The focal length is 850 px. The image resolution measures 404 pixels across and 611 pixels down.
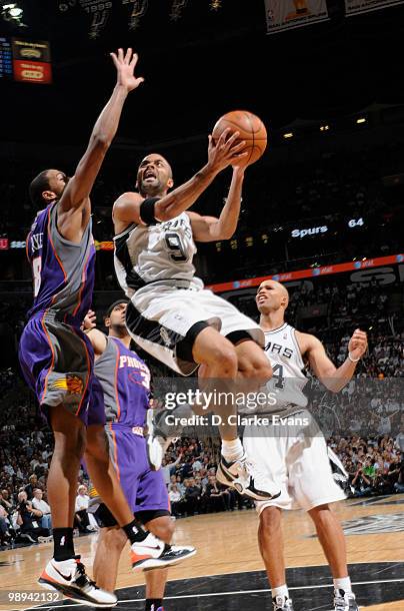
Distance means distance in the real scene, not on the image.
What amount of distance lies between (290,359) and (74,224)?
237 cm

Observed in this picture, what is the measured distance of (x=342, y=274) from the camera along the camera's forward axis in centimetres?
2786

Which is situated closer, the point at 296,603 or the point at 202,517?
the point at 296,603

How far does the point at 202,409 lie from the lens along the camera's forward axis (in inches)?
197

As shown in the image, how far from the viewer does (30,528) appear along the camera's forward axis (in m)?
14.1

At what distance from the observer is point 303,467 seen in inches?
228

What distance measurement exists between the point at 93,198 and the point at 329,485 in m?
22.0

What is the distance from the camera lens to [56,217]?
4.38m

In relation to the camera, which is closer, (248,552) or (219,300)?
(219,300)

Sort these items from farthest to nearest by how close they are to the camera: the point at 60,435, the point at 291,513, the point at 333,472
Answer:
the point at 291,513 > the point at 333,472 > the point at 60,435

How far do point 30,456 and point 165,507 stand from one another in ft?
43.7

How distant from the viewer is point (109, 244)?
2478 centimetres

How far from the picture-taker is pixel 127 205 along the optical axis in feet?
15.5

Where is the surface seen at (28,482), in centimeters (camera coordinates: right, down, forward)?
(-338, 345, 1647)

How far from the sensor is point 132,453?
227 inches

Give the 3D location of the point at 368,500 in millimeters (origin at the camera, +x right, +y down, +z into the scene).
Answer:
(3030, 3558, 15398)

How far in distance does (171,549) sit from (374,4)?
14.8 meters

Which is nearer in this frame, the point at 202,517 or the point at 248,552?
the point at 248,552

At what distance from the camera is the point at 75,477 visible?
13.7 feet

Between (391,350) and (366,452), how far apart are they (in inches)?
243

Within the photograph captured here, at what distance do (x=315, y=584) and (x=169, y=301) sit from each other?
339 cm

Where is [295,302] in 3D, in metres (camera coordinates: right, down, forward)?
(2.94, -0.11, 26.56)

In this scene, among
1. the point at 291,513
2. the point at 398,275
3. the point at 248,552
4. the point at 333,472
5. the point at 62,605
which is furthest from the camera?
the point at 398,275
